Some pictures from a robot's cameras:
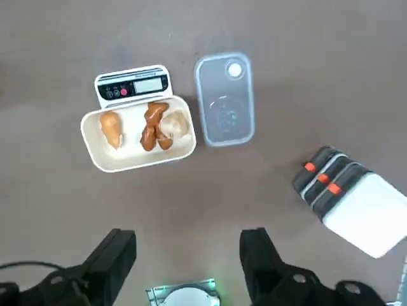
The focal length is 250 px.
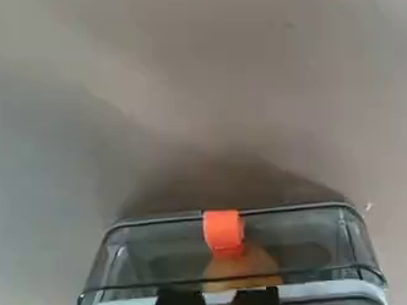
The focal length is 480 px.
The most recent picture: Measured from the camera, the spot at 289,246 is 20.3 centimeters away.
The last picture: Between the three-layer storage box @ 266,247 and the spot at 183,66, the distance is 8.5 centimeters.
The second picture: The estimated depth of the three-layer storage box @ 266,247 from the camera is 20.5 centimeters.
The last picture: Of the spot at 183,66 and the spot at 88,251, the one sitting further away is the spot at 88,251.
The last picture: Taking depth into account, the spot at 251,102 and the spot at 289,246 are 6.5 centimeters apart.
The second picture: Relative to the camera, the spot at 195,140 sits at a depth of 21.2 centimeters.
